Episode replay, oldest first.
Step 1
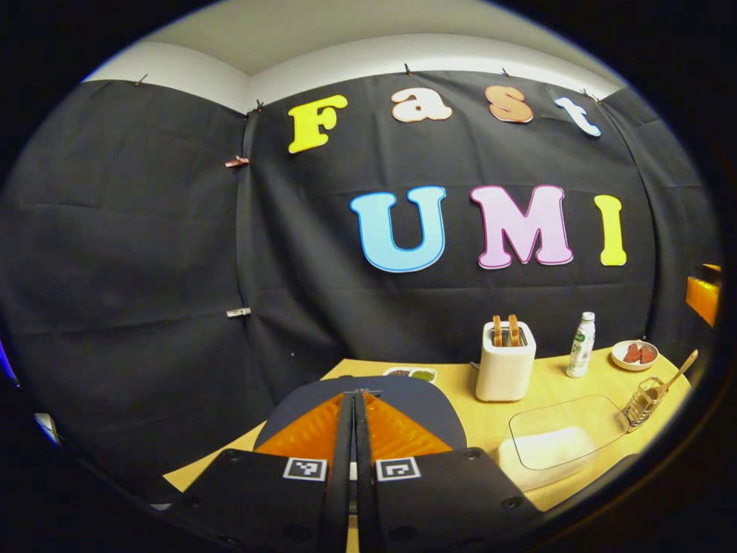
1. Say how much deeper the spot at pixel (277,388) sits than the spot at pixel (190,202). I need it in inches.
The spot at pixel (277,388) sits 8.9 in further back.
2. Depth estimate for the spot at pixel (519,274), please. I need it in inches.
Close to 26.9 in.
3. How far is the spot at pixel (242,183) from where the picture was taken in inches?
I'd estimate 36.1 in.
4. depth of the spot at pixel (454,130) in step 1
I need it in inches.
Approximately 28.0 in.
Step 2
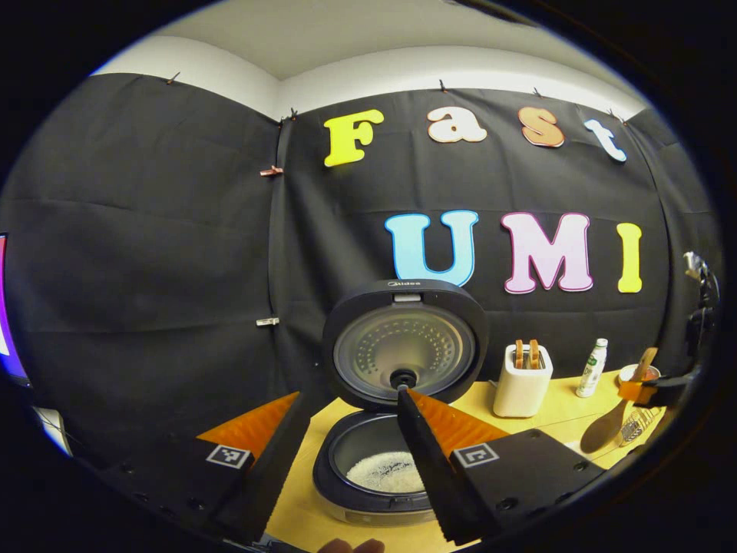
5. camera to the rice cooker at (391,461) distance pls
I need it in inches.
12.2 in, roughly.
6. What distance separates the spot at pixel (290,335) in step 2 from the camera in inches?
Looks like 38.5 in.
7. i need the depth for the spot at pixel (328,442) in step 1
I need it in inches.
The camera is 3.0 in from the spot at pixel (328,442) in step 1.
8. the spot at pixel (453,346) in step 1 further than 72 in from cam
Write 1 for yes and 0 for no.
0
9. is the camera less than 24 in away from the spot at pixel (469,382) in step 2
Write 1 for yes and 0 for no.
1
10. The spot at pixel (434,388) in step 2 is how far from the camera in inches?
13.6 in from the camera.
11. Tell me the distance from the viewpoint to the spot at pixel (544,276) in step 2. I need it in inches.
About 26.6 in.
